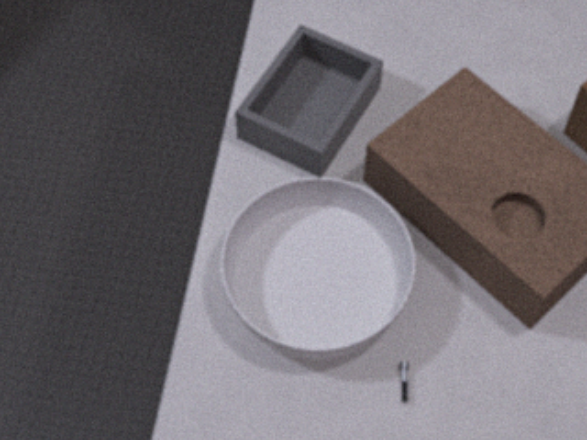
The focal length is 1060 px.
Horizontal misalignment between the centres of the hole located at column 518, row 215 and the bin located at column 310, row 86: 208 mm
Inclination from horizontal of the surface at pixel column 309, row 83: 0 degrees
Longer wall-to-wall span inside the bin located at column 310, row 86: 94 mm
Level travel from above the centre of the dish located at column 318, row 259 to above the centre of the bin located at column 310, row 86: 162 mm
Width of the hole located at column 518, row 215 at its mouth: 42 mm
